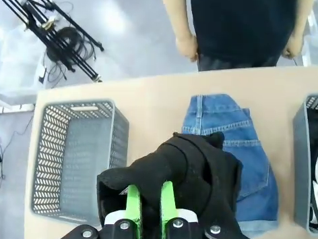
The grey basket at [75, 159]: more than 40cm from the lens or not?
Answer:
Yes.
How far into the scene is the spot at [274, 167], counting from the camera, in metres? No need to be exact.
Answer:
It's roughly 0.56m from the lens.
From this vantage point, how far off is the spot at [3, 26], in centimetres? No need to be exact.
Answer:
It's about 240cm away.
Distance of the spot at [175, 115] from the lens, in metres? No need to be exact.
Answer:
Its depth is about 0.66m.
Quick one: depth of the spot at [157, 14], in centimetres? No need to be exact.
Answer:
It's about 186cm away.
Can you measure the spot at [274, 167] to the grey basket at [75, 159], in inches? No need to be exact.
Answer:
Best guess: 22in.
